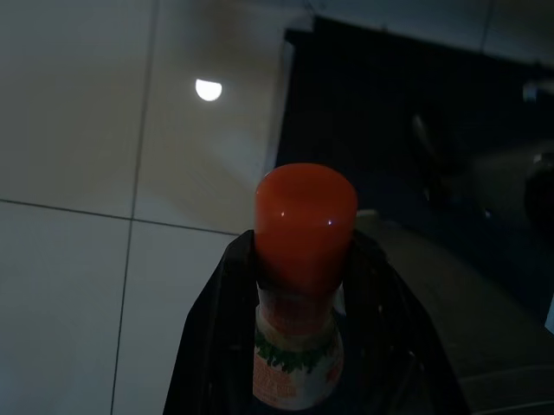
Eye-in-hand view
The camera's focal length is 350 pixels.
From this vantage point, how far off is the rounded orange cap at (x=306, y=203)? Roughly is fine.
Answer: 8 cm
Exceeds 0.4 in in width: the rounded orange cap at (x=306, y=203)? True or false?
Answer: true
